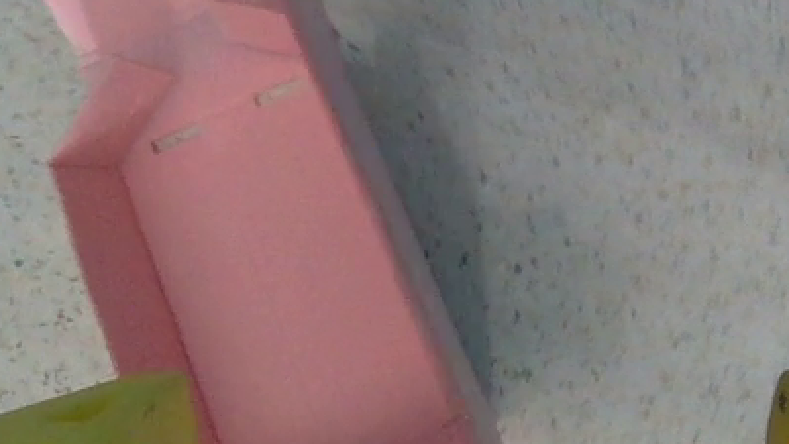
Distance, please: fingertips to the pink box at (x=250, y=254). -> Around 8.7 in.
